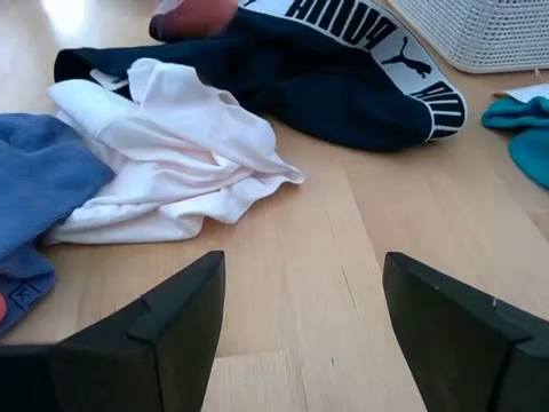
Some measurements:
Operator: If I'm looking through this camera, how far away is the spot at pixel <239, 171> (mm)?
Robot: 200 mm.
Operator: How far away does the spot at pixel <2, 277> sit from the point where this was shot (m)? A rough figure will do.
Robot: The camera is 0.16 m from the spot at pixel <2, 277>.
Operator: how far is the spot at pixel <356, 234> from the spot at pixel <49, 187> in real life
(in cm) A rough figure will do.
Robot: Best guess: 16 cm.
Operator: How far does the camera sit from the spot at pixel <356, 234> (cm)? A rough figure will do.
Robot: Around 20 cm.
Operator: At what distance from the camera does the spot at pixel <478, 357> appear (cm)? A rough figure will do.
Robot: The camera is 7 cm from the spot at pixel <478, 357>.
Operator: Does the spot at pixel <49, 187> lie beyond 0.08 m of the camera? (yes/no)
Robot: yes
